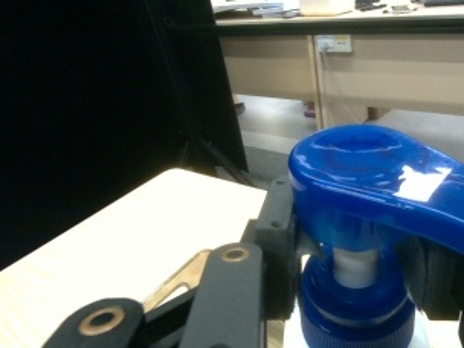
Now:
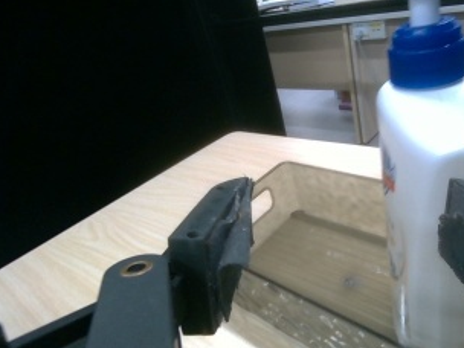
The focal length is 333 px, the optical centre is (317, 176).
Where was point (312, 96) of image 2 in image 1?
[277, 102]
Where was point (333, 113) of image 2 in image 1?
[299, 120]
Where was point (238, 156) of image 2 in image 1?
[171, 204]
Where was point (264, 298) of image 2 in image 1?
out of view
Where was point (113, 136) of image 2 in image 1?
[46, 149]
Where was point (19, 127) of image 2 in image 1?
out of view
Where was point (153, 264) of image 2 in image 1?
on the gripper
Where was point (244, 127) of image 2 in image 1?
[201, 137]
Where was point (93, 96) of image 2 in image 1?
[20, 105]
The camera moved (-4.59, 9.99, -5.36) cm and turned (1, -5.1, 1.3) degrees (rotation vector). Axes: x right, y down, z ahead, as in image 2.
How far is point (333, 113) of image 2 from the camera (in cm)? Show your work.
Match in image 1: (299, 120)
Lens distortion: small
Without the rotation = (299, 120) rotated by (-1, 5.1, -1.3) degrees = (327, 126)
Parallax in y = 126 - 113 = 13 px
Pixels from centre = 126 - 176 = -50 px
Depth = (focal length * move down - pixels from centre * move ahead) / parallax = (333 * 9.99 - (-50) * (-5.36)) / 13 = (3326.67 - 268) / 13 = 3058.67 / 13 = 235.3 cm
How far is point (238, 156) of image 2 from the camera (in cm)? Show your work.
Match in image 1: (171, 204)
Lens distortion: small
Without the rotation = (171, 204) rotated by (-1, 5.1, -1.3) degrees = (206, 212)
Parallax in y = 212 - 156 = 56 px
Pixels from centre = 212 - 176 = 36 px
Depth = (focal length * move down - pixels from centre * move ahead) / parallax = (333 * 9.99 - 36 * (-5.36)) / 56 = (3326.67 - (-192.96)) / 56 = 3519.63 / 56 = 62.9 cm
